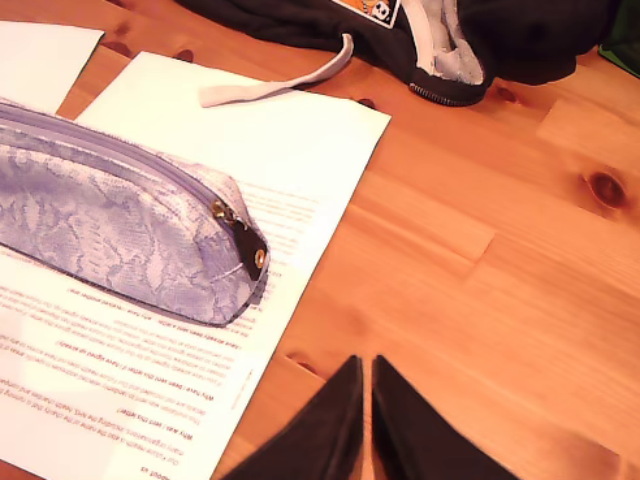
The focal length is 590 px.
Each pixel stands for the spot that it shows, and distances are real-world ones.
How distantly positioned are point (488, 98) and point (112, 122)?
0.892ft

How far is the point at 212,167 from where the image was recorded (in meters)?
0.399

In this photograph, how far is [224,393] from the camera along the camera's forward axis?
0.987 feet

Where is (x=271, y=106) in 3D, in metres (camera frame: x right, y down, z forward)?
(-0.035, -0.098, 0.435)

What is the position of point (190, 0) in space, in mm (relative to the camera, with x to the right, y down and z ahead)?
(-108, -200, 507)

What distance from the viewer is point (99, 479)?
0.278 metres

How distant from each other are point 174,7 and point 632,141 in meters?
0.383

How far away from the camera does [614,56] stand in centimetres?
44.9

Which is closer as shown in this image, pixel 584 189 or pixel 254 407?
pixel 254 407

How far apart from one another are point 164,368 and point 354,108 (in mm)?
228

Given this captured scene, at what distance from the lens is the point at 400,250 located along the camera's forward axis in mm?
352

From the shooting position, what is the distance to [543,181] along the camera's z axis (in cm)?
38.0

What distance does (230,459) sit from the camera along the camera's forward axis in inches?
11.04

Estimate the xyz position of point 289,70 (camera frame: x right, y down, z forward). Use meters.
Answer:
(-0.023, -0.131, 0.460)

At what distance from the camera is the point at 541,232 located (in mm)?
355

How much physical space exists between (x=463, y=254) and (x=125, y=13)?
0.359 meters

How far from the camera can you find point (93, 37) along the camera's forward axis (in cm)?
49.4

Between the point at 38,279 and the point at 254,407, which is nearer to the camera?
the point at 254,407

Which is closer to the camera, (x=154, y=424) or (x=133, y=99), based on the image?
(x=154, y=424)

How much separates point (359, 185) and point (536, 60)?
176 millimetres

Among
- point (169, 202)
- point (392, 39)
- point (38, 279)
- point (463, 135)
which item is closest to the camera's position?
point (169, 202)

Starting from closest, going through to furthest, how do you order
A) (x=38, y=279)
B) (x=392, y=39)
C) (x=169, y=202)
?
(x=169, y=202)
(x=38, y=279)
(x=392, y=39)

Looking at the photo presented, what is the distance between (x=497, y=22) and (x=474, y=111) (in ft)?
0.202
